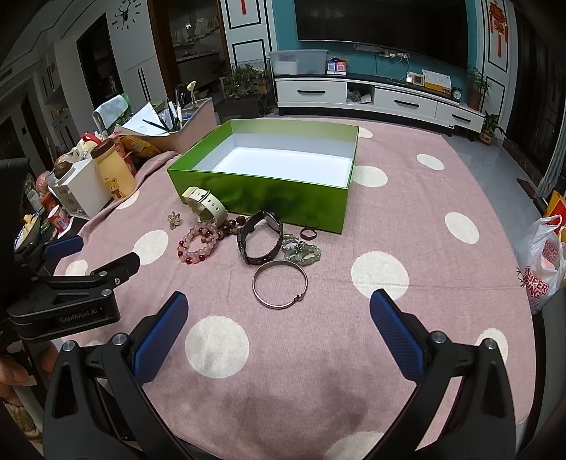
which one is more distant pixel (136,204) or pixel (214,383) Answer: pixel (136,204)
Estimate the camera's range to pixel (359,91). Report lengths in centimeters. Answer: 154.1
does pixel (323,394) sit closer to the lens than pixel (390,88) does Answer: Yes
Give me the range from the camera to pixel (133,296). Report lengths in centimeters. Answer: 23.9
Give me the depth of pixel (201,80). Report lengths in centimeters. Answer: 273.4
